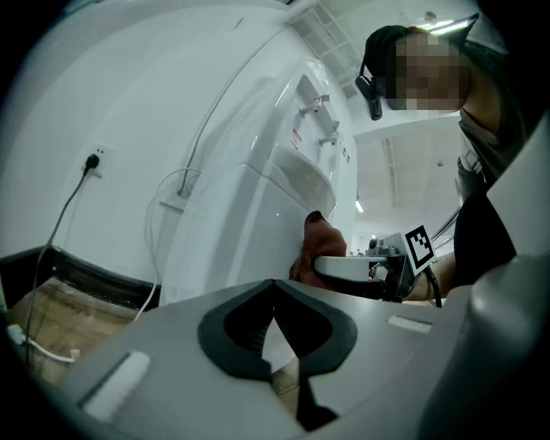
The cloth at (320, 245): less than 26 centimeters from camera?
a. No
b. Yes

b. Yes

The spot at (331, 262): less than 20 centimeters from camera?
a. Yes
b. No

a. Yes

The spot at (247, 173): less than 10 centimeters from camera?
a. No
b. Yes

a. No

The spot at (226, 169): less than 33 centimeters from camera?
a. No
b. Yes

b. Yes

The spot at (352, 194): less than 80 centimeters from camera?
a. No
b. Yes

a. No

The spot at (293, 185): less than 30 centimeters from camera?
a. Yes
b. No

a. Yes

